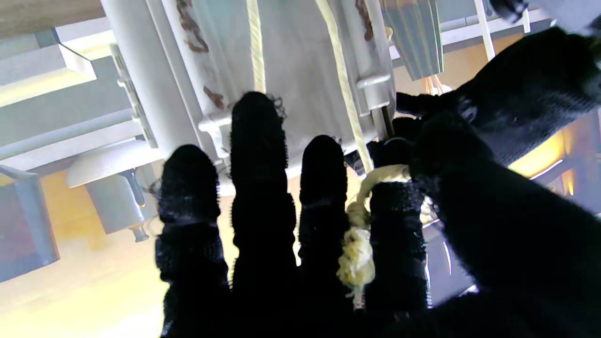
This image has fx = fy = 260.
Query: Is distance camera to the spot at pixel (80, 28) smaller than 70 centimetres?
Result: yes
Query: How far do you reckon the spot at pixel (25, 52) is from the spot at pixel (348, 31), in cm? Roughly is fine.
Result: 51 centimetres
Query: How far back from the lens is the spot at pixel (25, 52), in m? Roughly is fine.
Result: 0.39 metres
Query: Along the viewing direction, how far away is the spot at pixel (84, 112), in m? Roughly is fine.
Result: 0.41 metres
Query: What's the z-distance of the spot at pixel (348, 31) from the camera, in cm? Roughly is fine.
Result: 18 centimetres
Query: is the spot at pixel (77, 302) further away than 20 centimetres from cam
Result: yes
